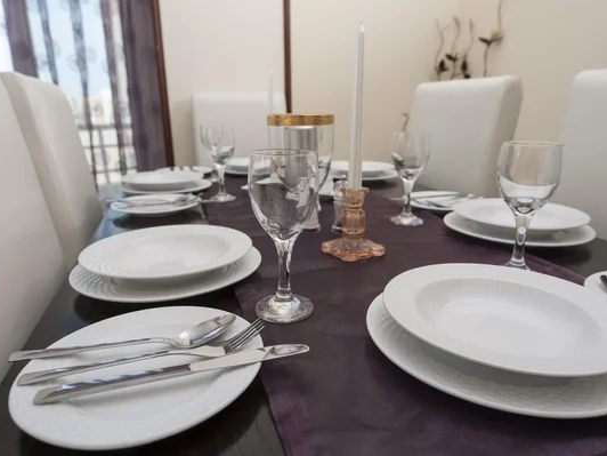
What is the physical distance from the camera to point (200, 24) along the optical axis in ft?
7.39

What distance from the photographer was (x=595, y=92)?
3.38 feet

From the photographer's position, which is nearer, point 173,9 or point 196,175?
point 196,175

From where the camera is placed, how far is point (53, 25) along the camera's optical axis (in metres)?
2.16

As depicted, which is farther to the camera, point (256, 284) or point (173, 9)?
point (173, 9)

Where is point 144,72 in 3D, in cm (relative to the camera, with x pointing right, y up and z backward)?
(-88, 85, -232)

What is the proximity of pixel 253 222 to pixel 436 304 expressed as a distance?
1.65 ft

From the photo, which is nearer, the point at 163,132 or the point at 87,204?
the point at 87,204

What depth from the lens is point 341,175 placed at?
1.34m

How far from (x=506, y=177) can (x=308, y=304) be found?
0.34m

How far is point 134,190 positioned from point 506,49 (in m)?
2.11

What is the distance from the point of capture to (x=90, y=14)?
221 cm

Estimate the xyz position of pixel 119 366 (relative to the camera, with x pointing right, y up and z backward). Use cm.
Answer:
(-16, -12, -37)

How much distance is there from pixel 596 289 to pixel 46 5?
2.60m

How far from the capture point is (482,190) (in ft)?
4.50

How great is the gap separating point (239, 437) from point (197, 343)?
11cm

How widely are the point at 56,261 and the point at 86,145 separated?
1760 millimetres

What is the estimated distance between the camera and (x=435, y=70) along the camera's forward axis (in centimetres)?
271

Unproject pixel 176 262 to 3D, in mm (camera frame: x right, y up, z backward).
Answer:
(-200, -54, -663)

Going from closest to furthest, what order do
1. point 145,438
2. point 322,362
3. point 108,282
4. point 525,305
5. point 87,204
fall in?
1. point 145,438
2. point 322,362
3. point 525,305
4. point 108,282
5. point 87,204

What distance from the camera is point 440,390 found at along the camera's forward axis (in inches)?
12.9

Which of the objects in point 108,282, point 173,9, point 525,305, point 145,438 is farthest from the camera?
point 173,9

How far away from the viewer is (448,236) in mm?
780
